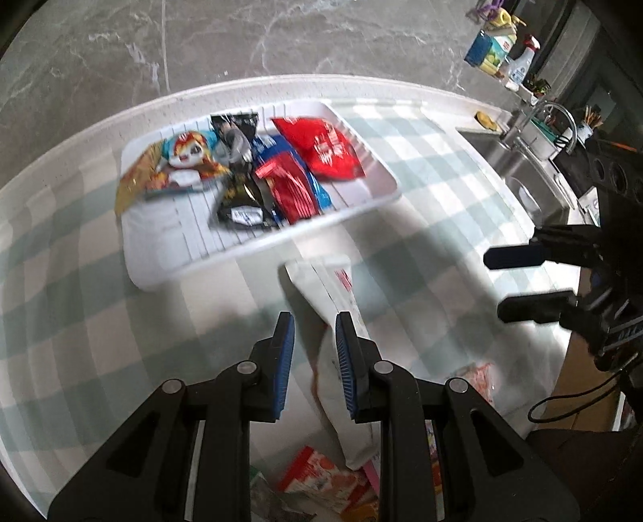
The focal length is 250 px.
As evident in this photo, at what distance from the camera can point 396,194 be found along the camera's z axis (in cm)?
24.6

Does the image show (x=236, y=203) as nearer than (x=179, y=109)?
Yes

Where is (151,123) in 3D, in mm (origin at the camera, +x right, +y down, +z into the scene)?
(-200, -165, 221)

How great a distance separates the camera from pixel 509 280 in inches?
10.82

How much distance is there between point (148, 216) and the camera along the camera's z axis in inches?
7.94

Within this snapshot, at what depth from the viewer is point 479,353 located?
0.21 m

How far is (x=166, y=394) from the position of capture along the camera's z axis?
0.197 feet

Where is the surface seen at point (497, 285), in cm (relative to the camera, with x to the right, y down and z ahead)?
(24.0, 3.6, 26.3)

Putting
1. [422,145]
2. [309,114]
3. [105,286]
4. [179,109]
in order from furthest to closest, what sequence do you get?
[422,145] > [309,114] > [179,109] > [105,286]

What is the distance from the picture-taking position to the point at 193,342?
16.6cm

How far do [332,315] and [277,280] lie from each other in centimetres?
6.0

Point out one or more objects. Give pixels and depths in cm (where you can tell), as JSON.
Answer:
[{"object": "white snack pack", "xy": [330, 293], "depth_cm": 18.1}, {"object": "red bag", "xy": [328, 149], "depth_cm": 23.7}, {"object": "white tray", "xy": [362, 203]}, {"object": "cartoon-printed pack", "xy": [181, 161], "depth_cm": 18.3}, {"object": "tap", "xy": [574, 126]}]

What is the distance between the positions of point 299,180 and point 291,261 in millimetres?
70

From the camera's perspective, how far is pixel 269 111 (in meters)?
0.28

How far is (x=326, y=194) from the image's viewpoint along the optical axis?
23.8 centimetres

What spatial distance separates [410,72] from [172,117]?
0.43m

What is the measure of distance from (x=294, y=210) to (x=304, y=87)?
0.753 ft

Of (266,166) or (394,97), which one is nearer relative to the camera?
(266,166)
